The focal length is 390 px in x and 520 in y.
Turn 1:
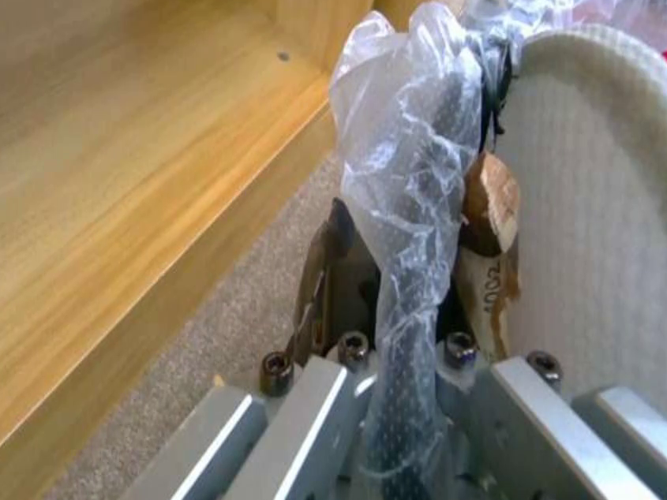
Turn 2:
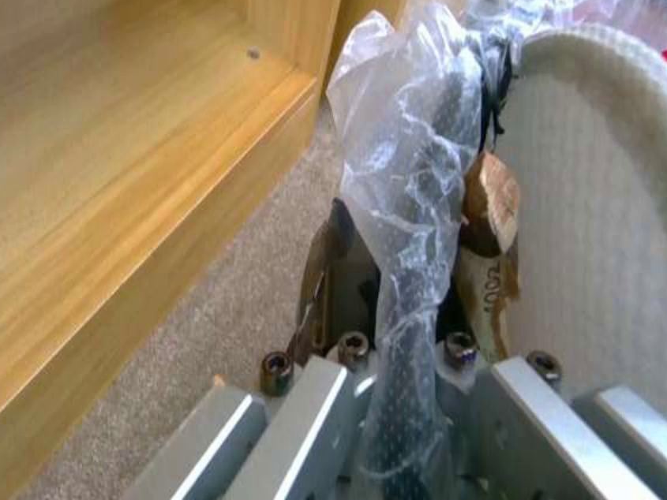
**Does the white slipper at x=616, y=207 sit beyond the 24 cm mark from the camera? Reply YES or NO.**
NO

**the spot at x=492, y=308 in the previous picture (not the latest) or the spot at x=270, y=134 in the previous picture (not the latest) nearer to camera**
The spot at x=492, y=308 in the previous picture (not the latest) is nearer the lens.

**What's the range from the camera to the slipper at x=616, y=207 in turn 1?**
Around 10.7 cm.

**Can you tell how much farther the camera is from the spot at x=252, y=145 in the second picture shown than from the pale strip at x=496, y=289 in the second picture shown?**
By about 26.5 cm.

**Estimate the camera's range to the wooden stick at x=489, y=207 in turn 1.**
Somewhere near 11.9 cm.

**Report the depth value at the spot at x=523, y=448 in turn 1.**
7.8 cm.

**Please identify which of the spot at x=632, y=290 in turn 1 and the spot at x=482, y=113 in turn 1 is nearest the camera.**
I'd say the spot at x=632, y=290 in turn 1.

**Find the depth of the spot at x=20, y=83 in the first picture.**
Approximately 33.9 cm.

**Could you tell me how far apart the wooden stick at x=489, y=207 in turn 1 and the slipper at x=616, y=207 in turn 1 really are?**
It's about 3.5 cm.

